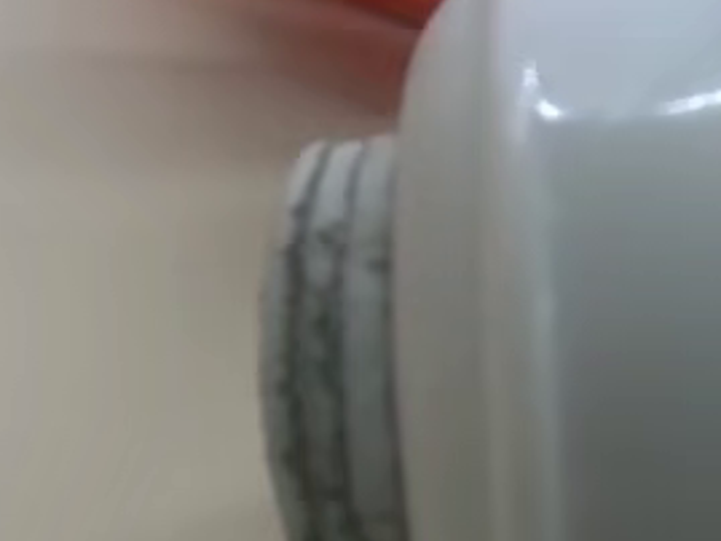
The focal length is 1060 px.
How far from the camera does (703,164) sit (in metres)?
0.051

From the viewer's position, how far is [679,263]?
5.0 centimetres

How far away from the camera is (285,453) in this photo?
2.31 inches

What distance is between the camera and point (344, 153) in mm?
63
